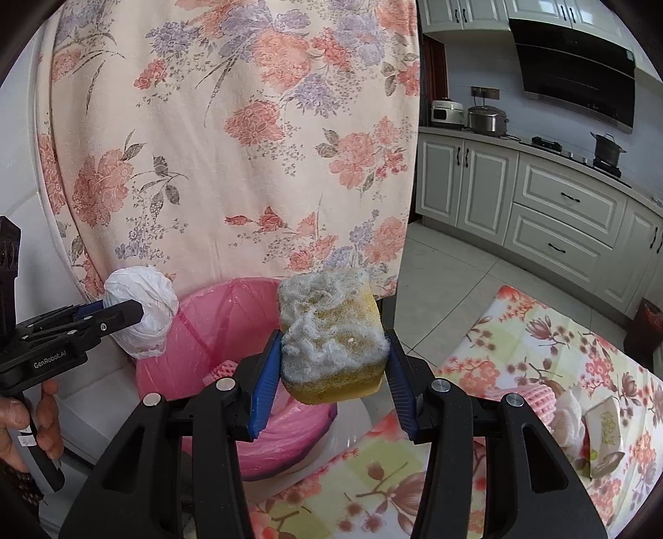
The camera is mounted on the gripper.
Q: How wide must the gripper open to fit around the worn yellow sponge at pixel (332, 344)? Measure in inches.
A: 1.8 in
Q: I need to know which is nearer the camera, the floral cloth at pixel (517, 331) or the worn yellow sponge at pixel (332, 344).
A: the worn yellow sponge
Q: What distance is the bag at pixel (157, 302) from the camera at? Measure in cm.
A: 16.7 cm
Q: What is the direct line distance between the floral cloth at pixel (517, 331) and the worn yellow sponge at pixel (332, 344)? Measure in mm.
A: 342 mm
